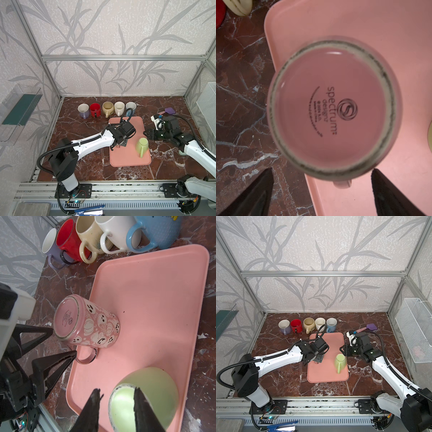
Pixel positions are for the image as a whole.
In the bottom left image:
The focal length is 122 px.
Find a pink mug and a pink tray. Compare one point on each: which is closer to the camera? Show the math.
Pink mug: pixel (94, 326), depth ≈ 21.9 cm
Pink tray: pixel (152, 300), depth ≈ 25.8 cm
Comparison: 21.9 < 25.8
Answer: pink mug
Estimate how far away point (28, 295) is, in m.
0.140
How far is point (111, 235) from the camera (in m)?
0.262
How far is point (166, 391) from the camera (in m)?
0.164
